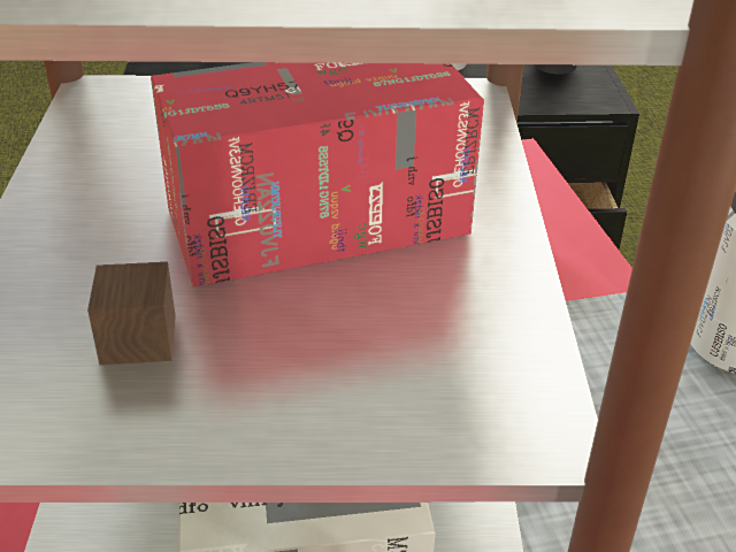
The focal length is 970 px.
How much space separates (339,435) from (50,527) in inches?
9.54

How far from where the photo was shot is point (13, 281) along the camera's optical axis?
41.4 cm

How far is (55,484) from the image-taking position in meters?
0.327

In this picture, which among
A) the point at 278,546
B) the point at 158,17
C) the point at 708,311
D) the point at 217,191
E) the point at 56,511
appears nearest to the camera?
the point at 158,17

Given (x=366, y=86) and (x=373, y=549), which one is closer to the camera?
(x=366, y=86)

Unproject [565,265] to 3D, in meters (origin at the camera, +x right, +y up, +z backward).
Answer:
(0.147, 0.008, -0.719)

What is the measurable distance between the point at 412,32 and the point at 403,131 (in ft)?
0.560

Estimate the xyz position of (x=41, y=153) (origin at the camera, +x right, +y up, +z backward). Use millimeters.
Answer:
(-168, 63, -498)

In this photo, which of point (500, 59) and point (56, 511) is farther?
point (56, 511)

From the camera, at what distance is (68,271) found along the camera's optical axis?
1.378 ft

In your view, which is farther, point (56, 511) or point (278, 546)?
point (56, 511)

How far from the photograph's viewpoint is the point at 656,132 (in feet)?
9.100

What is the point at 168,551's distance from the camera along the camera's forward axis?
502 mm

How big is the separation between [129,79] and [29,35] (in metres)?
0.348

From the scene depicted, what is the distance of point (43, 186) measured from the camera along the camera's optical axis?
473 millimetres

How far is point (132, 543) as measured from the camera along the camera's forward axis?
19.90 inches

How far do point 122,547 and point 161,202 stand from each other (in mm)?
183

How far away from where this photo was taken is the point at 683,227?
0.253 metres

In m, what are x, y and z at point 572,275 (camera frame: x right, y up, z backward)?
(0.150, 0.000, -0.709)

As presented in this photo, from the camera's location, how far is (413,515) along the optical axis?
489 millimetres

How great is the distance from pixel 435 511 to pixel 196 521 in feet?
0.424

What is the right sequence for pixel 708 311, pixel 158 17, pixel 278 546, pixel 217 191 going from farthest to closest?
pixel 708 311, pixel 278 546, pixel 217 191, pixel 158 17

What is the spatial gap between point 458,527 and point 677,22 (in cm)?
34.6
